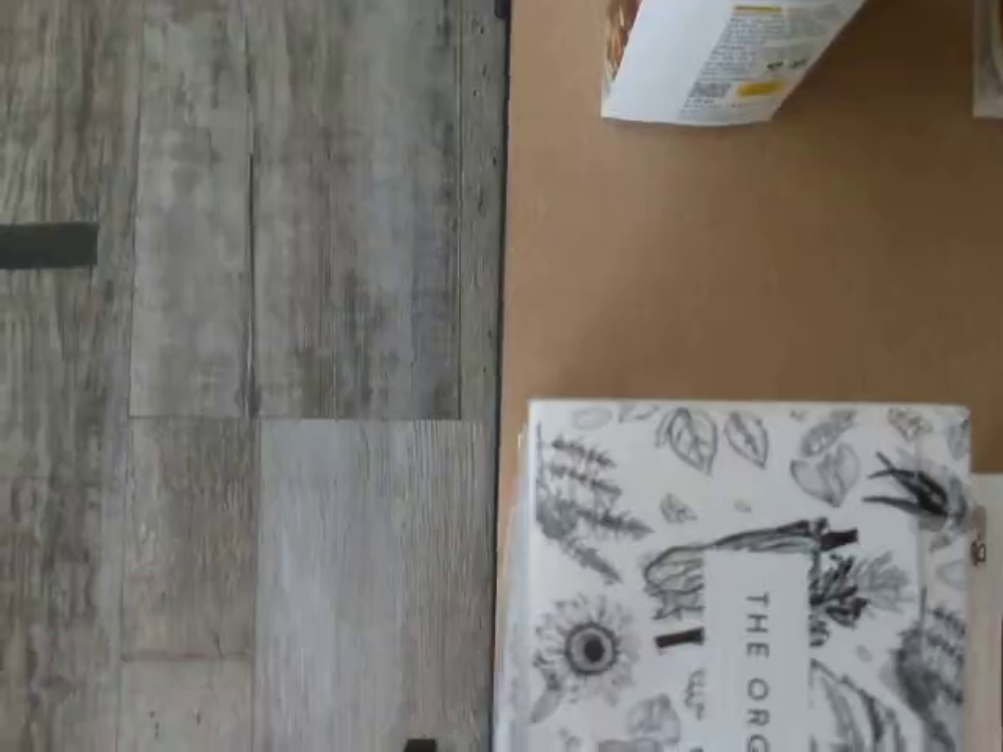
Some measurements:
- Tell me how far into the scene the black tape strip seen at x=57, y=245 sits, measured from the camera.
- About 39.3 centimetres.
